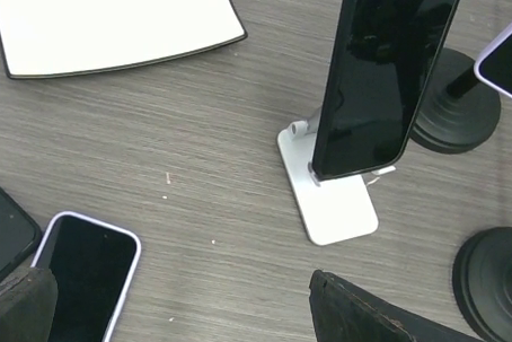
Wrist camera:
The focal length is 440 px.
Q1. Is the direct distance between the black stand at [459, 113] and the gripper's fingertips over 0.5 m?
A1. No.

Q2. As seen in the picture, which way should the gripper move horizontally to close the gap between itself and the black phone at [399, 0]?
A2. right

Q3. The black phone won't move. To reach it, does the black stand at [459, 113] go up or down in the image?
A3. up

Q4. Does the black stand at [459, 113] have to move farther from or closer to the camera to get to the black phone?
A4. closer

